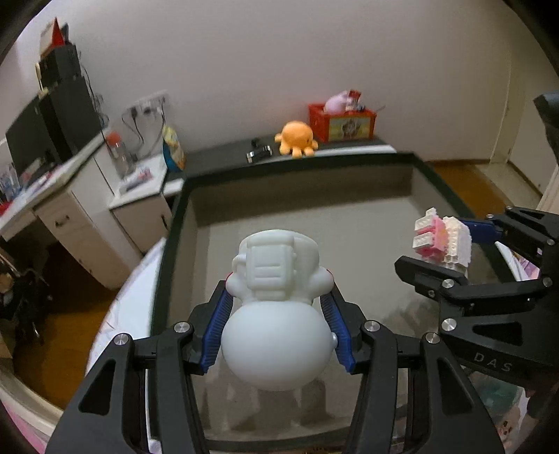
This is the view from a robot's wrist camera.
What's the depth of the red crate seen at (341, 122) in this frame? 0.961 m.
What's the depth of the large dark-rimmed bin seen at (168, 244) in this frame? 0.161 m.
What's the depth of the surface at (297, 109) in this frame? 1.073 m.
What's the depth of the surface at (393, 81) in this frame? 0.996 m.
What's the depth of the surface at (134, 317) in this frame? 0.167 m.
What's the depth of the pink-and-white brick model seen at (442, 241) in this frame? 0.104 m.
